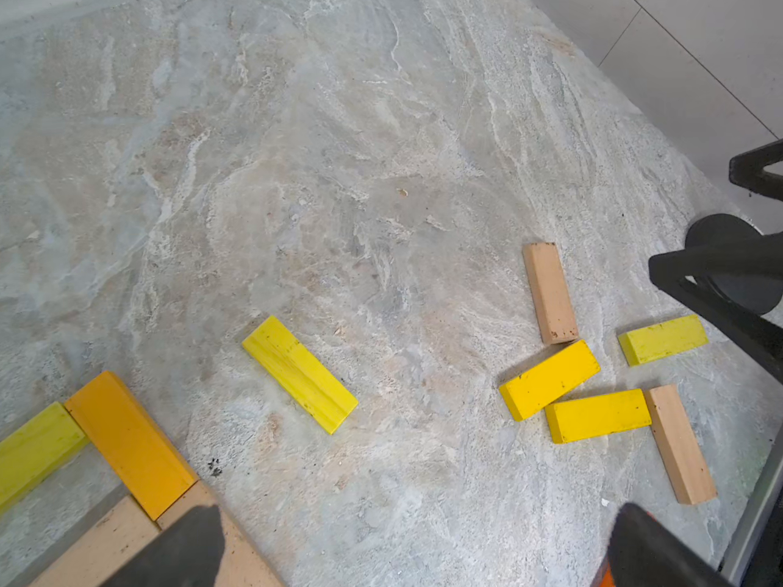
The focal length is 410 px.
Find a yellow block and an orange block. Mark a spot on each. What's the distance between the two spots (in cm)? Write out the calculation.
Yellow block: pixel (288, 361), depth ~ 29.0 cm
Orange block: pixel (105, 409), depth ~ 25.3 cm
Gap across the image ~ 10.4 cm
Depth gap = 29.0 - 25.3 = 3.7 cm
Distance = sqrt(gap across the image**2 + depth gap**2) = sqrt(10.4**2 + 3.7**2) = 11.0 cm
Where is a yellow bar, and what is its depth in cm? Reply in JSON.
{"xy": [568, 368], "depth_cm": 34.7}
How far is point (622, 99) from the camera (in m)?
0.51
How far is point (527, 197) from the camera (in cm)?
41.7
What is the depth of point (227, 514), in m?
0.26
